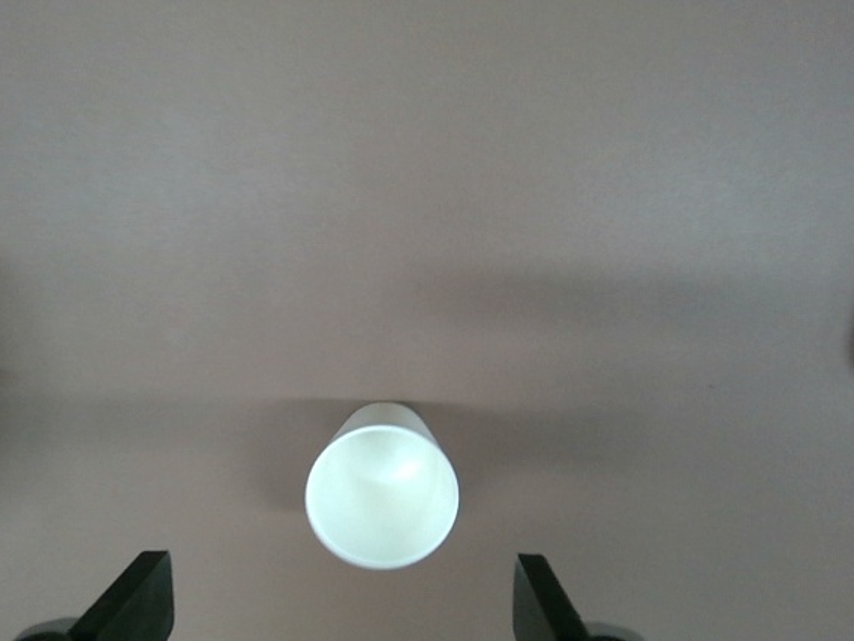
[request] The white cup near column 382, row 482 within 4 in of the fingers' ends?
[reply] no
